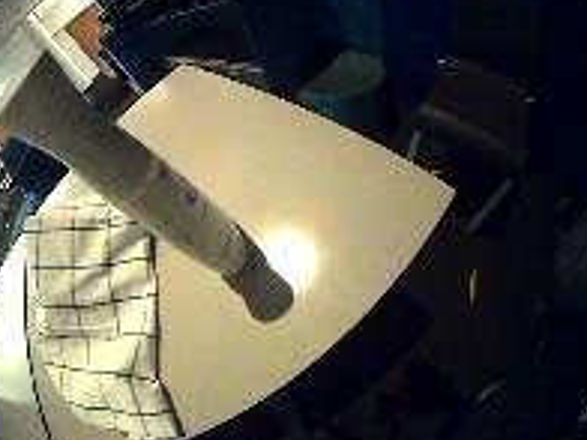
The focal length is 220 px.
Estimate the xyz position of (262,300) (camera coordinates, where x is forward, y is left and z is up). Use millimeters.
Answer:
(242, 32, -89)

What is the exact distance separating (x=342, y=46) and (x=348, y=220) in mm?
1400

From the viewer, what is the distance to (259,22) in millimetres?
797

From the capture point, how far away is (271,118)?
35.4 cm

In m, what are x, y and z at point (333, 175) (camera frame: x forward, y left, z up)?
(0.283, -0.052, 0.055)

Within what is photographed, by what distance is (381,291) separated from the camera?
219 mm

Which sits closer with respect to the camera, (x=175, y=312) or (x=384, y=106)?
(x=175, y=312)

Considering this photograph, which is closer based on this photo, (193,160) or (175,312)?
(175,312)

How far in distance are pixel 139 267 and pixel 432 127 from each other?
87.3 cm

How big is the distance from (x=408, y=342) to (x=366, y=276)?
2.868 feet

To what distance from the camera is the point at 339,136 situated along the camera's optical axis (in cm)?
30.4

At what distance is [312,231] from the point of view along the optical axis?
260mm

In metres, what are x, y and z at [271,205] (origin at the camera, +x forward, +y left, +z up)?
(0.287, 0.028, 0.019)

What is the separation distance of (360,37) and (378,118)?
51.0cm

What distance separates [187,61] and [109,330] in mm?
1977

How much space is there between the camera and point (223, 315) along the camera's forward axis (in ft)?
0.796

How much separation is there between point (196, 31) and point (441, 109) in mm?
2114

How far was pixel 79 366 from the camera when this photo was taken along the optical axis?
0.203m

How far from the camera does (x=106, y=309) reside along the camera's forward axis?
23.8 centimetres

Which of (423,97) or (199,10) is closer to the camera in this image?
(199,10)

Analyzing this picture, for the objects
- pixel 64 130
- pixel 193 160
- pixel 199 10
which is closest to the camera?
pixel 64 130

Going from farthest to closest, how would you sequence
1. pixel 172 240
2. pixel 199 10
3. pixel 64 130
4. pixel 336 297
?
1. pixel 199 10
2. pixel 336 297
3. pixel 172 240
4. pixel 64 130

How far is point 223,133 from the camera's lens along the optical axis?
0.372m
